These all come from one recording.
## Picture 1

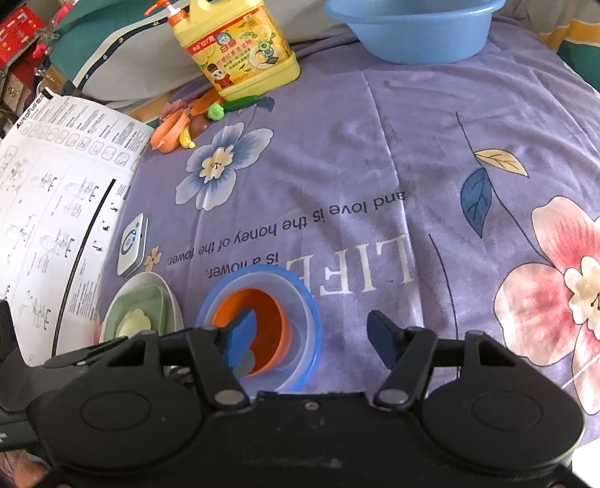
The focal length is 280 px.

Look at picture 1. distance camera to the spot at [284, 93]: 39.3 cm
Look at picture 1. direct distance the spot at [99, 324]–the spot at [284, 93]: 48.8 cm
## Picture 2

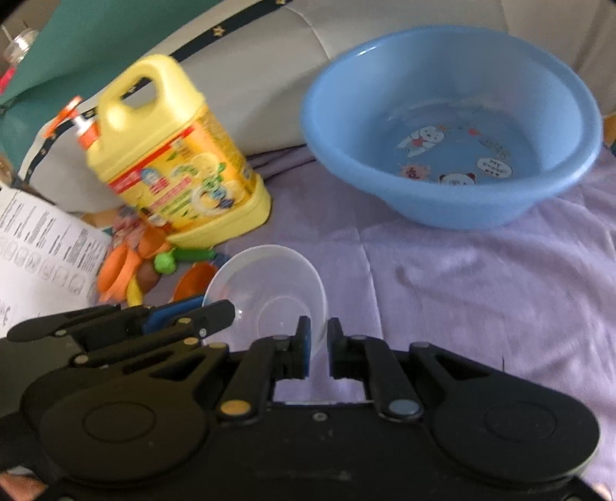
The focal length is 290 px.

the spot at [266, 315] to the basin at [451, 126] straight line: 28.5 cm
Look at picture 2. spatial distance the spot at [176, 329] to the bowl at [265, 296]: 6.7 cm
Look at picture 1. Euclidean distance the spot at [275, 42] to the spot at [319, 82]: 9.9 cm
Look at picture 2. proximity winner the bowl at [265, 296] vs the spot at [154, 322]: the spot at [154, 322]
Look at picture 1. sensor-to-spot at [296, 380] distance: 15.4 cm
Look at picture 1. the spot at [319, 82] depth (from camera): 36.8 cm
